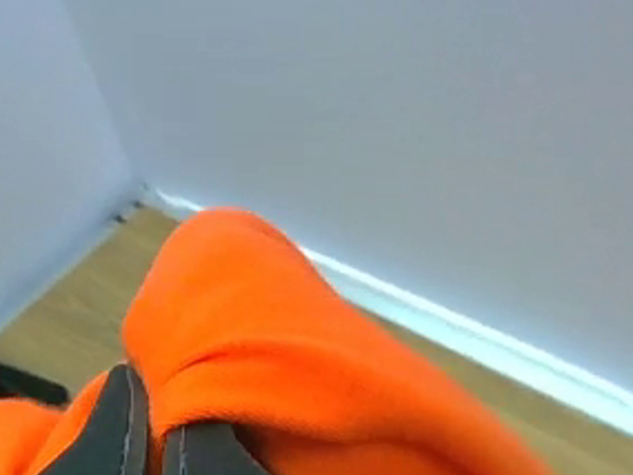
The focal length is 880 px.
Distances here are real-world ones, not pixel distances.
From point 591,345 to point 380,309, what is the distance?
19.8 centimetres

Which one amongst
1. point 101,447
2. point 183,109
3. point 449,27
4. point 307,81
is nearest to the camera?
point 101,447

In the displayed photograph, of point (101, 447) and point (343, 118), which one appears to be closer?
point (101, 447)

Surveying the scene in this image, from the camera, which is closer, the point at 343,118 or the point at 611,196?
the point at 611,196

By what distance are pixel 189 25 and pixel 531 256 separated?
0.365 meters

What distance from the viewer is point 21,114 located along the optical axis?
0.912m

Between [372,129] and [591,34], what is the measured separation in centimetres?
22.6

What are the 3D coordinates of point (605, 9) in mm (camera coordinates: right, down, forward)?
(165, -131, 532)

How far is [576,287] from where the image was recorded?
0.704 metres

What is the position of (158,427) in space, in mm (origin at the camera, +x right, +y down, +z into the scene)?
(-20, 24, 110)

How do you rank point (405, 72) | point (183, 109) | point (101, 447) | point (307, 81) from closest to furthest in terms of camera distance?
point (101, 447), point (405, 72), point (307, 81), point (183, 109)

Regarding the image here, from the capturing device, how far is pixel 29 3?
0.879m

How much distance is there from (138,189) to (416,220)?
431 millimetres

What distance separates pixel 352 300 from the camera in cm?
86.2

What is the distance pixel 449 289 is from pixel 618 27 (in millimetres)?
331

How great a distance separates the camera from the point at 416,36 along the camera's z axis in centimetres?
63.9

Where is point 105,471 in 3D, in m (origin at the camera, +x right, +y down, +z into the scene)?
(-0.023, 0.026, 0.093)

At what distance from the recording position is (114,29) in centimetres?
89.1

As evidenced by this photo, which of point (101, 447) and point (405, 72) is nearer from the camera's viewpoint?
point (101, 447)

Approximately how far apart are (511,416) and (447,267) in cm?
14.1

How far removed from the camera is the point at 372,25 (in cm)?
65.8

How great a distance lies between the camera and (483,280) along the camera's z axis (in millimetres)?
775

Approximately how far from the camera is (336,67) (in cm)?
71.5
